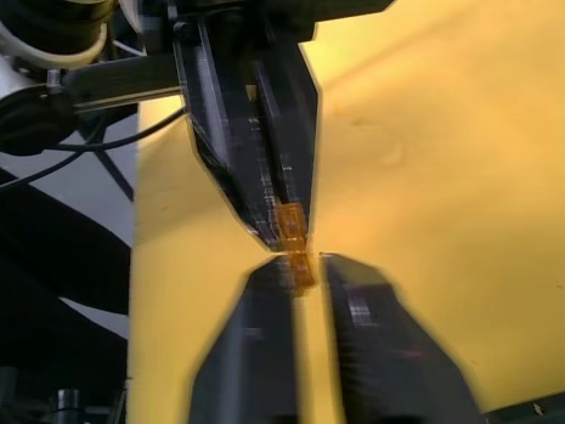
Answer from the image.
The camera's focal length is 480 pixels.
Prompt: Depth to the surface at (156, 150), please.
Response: 36.8 cm

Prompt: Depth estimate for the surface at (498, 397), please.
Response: 17.4 cm

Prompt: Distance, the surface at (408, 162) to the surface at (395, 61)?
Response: 7.3 cm

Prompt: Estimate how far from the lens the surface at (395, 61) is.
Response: 28.0 cm

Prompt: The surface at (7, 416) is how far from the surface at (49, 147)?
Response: 16.9 cm

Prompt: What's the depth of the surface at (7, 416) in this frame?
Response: 26.0 cm

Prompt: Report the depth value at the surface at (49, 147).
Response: 31.5 cm

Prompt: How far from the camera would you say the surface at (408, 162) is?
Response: 24.3 cm

